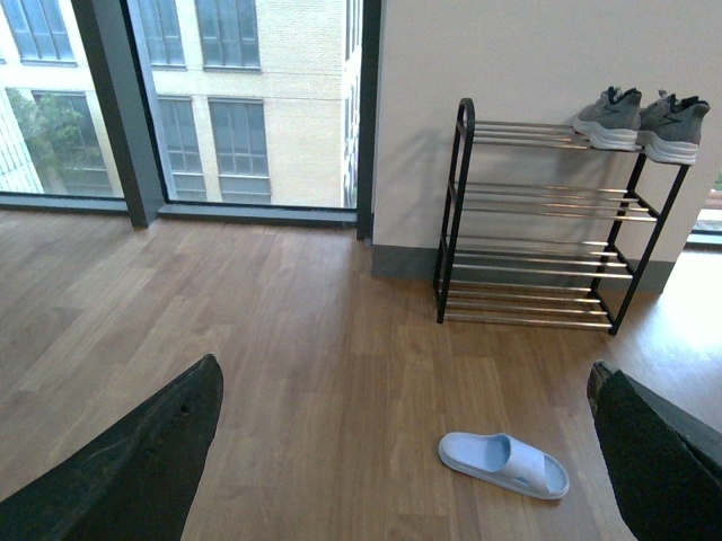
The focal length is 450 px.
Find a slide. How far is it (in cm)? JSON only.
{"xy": [504, 464], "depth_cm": 74.7}
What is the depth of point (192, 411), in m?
0.08
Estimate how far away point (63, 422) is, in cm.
87.9
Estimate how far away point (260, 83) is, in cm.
154.5
